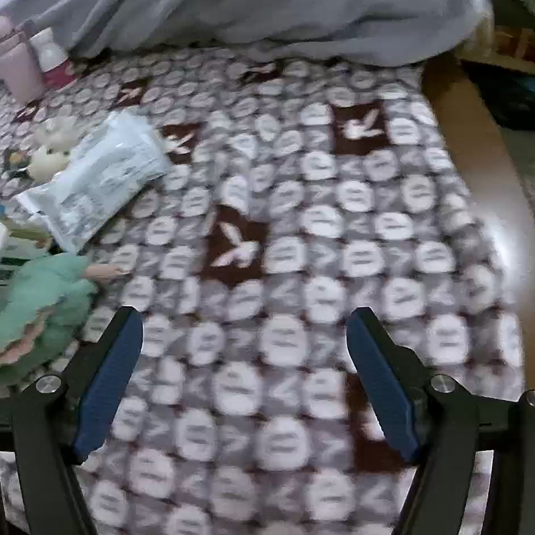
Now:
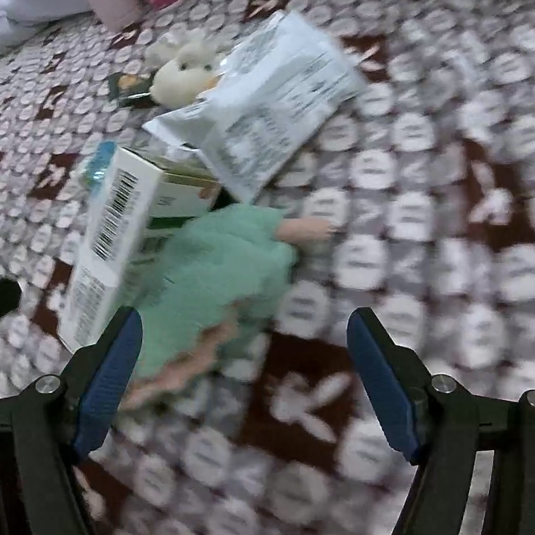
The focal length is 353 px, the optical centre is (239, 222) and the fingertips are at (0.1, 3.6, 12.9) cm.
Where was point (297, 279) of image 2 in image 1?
[98, 305]
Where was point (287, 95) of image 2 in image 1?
[105, 178]
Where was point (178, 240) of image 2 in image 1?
[17, 273]
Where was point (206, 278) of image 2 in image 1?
[30, 297]
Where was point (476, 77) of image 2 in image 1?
[260, 153]
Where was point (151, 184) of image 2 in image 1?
[1, 237]
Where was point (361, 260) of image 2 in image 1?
[139, 293]
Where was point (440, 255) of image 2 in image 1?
[183, 288]
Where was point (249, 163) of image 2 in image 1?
[74, 226]
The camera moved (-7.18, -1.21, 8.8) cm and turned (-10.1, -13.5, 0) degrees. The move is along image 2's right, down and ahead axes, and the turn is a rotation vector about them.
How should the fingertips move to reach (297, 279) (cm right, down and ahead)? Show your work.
In image 1: (98, 305)
Lens distortion: too large to triangulate
Depth by eye ≈ 17.4 cm
Right of the camera = (x − centre x) × depth ÷ focal length = (297 − 239) × 17.4 ÷ 353 = 2.9 cm
Down from the camera = (y − centre y) × depth ÷ focal length = (279 − 222) × 17.4 ÷ 353 = 2.8 cm
Offset = (right, down, depth) − fingertips = (2.9, 2.8, 17.4) − (0.1, 3.6, 12.9) = (2.8, -0.8, 4.5) cm
Between the fingers? no
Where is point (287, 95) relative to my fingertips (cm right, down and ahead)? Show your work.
In image 1: (105, 178)
Lens distortion: too large to triangulate
Depth by eye ≈ 19.1 cm
Right of the camera ≈ 2.8 cm
Down from the camera ≈ -7.3 cm
Offset = (right, down, depth) − fingertips = (2.8, -7.3, 19.1) − (0.1, 3.6, 12.9) = (2.7, -10.9, 6.2) cm
Between the fingers? no
